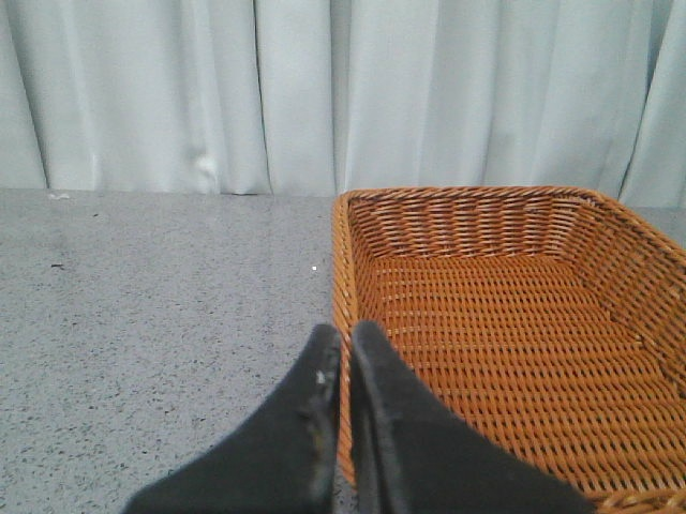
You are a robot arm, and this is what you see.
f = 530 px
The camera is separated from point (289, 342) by 0.376 m.
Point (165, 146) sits 0.638 m from the camera.
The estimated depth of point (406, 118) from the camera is 0.611 m.
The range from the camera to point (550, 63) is 0.588 m.
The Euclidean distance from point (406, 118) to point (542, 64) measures 0.160 m.
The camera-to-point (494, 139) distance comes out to 0.643 m.
